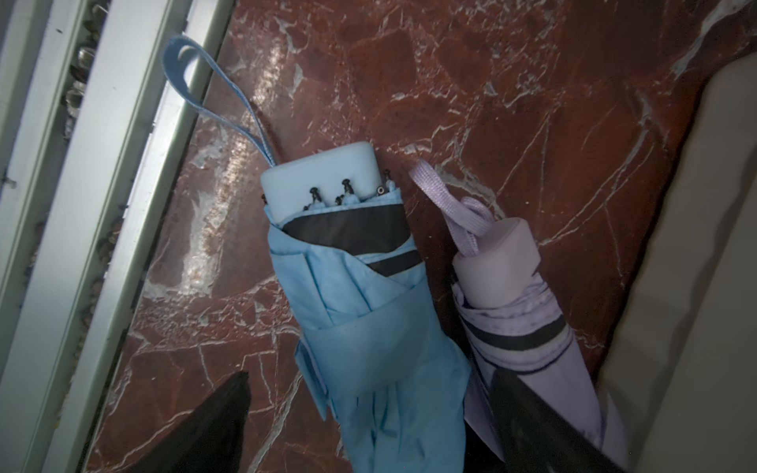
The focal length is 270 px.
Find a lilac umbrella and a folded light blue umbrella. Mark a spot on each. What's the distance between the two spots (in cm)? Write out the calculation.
Lilac umbrella: at (515, 319), depth ≈ 12.2 cm
Folded light blue umbrella: at (369, 327), depth ≈ 11.2 cm
Offset in the image plane ≈ 6.7 cm
Depth offset = 12.2 − 11.2 = 1.0 cm
Distance = √(offset in the image plane² + depth offset²) = √(6.7² + 1.0²) = 6.8 cm
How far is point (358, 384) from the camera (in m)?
0.113
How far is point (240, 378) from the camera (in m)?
0.090
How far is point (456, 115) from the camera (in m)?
0.149
